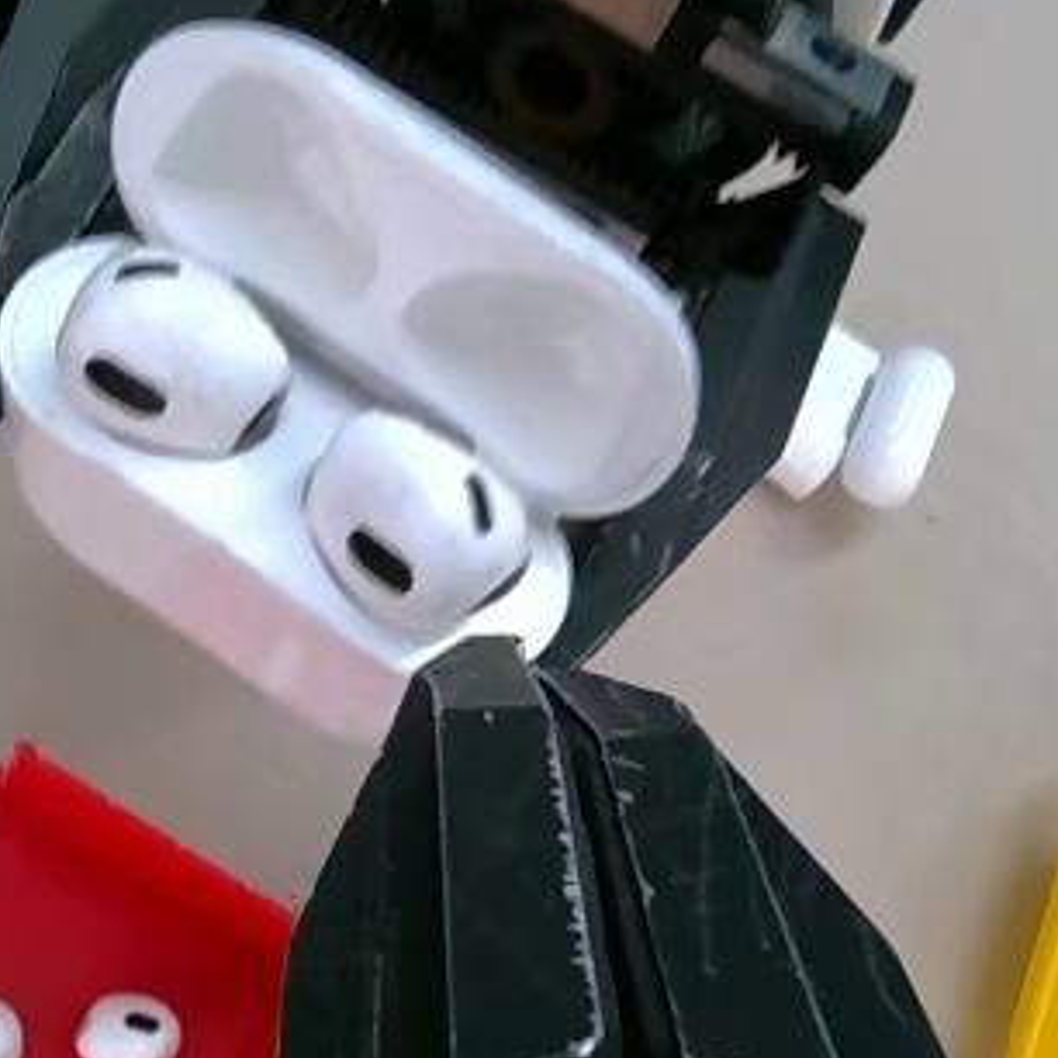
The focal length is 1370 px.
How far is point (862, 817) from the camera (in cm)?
33.3
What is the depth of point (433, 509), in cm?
10.2
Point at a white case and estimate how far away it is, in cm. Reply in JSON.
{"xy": [430, 285], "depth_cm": 10.5}
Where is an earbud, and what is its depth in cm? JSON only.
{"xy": [129, 1035], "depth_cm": 23.6}
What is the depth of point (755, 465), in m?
0.128
